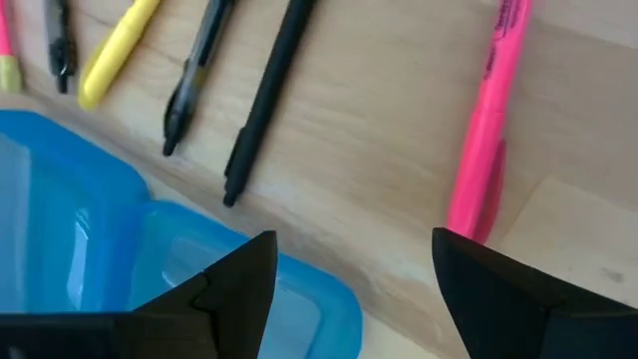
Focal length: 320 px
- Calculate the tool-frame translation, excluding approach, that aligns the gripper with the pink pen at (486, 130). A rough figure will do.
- 5 centimeters right and 3 centimeters up.
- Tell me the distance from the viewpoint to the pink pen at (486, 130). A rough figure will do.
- Around 12 centimeters.
